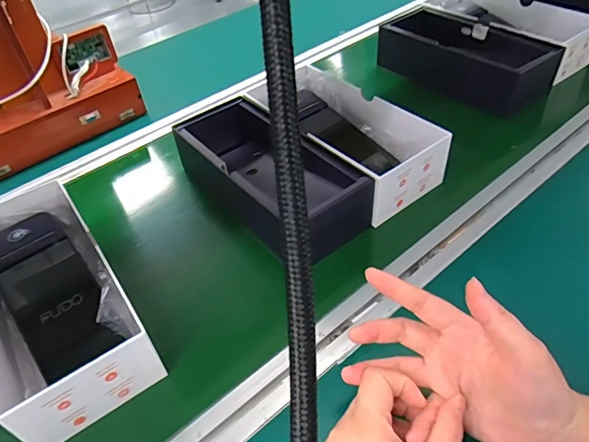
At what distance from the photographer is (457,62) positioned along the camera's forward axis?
2.226ft

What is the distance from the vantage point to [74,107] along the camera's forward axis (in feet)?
2.13

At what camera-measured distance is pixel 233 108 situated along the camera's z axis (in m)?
0.61

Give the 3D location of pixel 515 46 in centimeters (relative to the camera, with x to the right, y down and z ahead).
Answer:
(33.4, -26.5, 69.6)

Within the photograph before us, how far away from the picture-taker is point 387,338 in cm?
34.0

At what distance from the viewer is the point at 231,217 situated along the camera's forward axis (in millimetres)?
545

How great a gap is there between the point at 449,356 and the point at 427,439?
0.06m

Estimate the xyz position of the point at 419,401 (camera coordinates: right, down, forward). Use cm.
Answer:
(8.7, 12.6, 31.6)

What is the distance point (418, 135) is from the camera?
56.0cm

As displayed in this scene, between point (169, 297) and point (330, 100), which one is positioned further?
point (169, 297)

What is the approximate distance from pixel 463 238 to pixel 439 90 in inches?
12.58

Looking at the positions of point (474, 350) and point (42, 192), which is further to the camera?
point (42, 192)

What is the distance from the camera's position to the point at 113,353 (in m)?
0.35

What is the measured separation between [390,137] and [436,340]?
1.091ft

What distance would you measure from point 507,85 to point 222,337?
0.67 m

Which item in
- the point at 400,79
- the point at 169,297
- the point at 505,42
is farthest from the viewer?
the point at 169,297

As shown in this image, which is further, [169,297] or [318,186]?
[169,297]

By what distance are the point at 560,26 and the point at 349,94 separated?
0.40 m

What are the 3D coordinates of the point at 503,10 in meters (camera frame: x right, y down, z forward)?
(0.373, -0.377, 0.819)

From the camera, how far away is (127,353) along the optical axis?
362 millimetres

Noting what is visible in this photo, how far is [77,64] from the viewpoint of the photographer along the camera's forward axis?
26.39 inches

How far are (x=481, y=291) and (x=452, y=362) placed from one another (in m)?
0.07

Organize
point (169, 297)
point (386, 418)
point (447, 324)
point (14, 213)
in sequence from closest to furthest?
point (386, 418)
point (447, 324)
point (14, 213)
point (169, 297)
